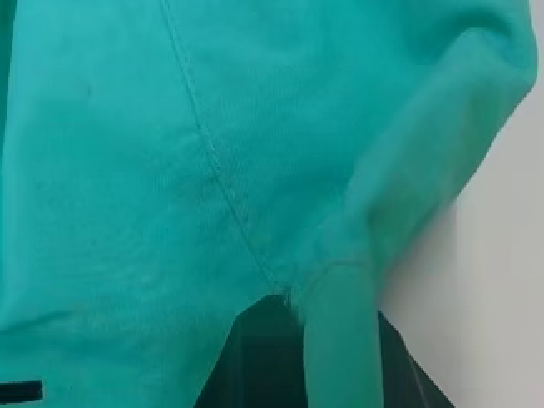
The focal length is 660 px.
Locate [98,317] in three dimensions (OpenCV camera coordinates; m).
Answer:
(-0.027, 0.018, 0.100)

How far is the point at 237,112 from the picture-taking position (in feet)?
0.34

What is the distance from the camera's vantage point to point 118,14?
0.384ft

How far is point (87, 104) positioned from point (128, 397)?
4.8cm

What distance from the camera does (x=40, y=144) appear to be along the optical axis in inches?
4.21

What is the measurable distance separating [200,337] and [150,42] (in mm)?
50

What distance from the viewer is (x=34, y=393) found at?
0.317 feet

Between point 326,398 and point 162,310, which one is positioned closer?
point 326,398

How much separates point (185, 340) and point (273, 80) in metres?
0.04

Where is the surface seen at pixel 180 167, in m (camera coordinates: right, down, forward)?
(-0.014, -0.006, 0.102)

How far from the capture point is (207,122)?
0.10m

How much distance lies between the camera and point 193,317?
9.9 centimetres

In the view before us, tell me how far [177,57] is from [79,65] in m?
0.02

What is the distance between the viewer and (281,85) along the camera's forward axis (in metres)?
0.10

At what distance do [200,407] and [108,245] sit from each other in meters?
0.04

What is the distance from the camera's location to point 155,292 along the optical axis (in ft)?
0.33

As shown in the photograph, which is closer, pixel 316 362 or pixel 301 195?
pixel 316 362

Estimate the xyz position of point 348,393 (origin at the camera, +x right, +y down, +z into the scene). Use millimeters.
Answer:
(8, 19, 66)

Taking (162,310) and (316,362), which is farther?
(162,310)

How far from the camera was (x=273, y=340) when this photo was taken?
71mm

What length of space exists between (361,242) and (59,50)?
0.07m
